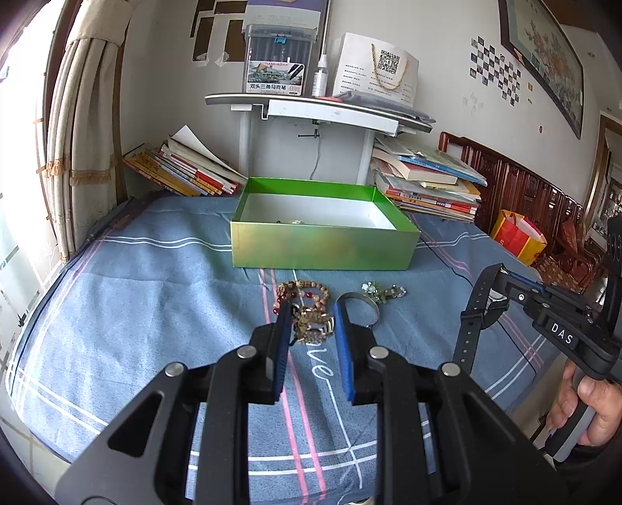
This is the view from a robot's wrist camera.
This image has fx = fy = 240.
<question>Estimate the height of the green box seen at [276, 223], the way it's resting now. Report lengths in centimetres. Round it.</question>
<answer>7 cm</answer>
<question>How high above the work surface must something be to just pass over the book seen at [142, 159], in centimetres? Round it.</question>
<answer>11 cm</answer>
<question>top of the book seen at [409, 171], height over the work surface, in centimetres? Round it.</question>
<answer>13 cm</answer>
